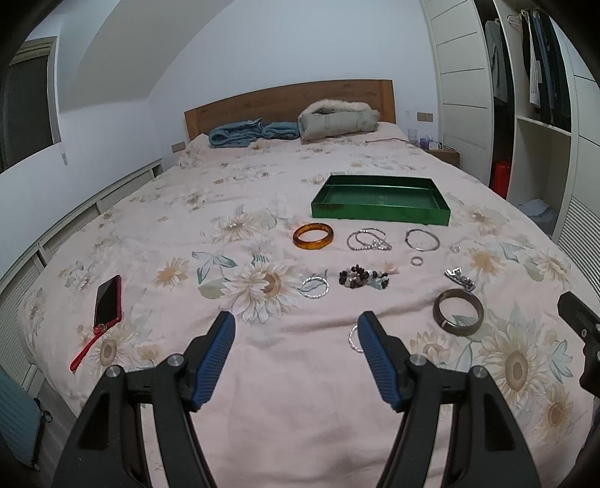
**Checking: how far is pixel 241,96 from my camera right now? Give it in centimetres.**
162 centimetres

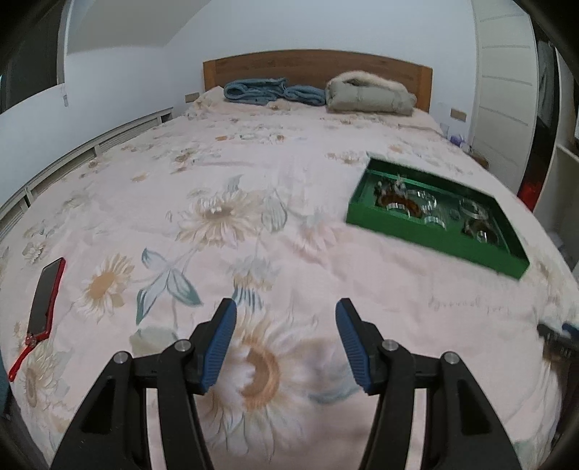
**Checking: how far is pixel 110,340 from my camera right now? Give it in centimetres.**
15 centimetres

